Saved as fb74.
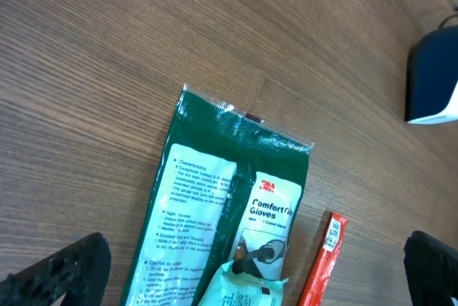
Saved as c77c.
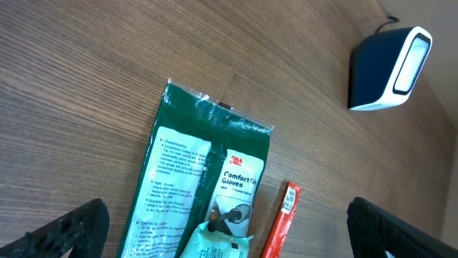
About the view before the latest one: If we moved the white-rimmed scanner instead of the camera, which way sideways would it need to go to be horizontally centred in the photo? left
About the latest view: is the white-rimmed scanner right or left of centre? right
